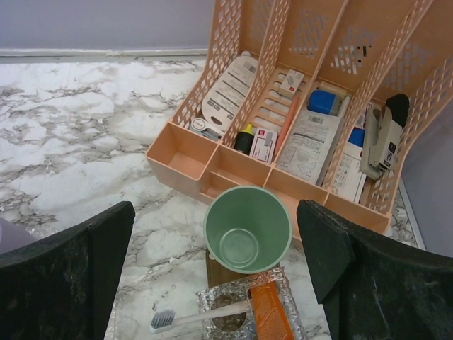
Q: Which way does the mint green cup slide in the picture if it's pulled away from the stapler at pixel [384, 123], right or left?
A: left
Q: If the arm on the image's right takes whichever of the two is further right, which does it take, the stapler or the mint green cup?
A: the stapler
